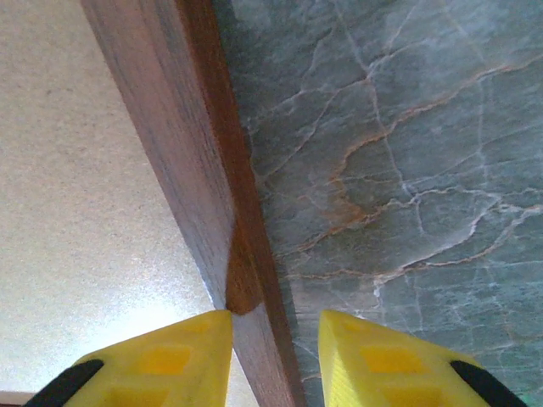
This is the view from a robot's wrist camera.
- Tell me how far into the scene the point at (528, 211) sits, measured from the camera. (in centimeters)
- Its depth is about 7.9 centimeters.
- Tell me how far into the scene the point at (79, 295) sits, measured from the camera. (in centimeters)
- Its depth is about 12.2 centimeters.
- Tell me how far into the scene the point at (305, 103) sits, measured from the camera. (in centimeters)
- Its depth is about 6.9 centimeters.
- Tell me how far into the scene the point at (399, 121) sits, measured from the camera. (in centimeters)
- Its depth is about 6.9 centimeters.
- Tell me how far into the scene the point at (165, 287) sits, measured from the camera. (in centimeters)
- Its depth is about 11.4 centimeters.
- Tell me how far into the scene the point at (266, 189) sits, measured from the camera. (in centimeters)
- Its depth is about 8.4 centimeters.
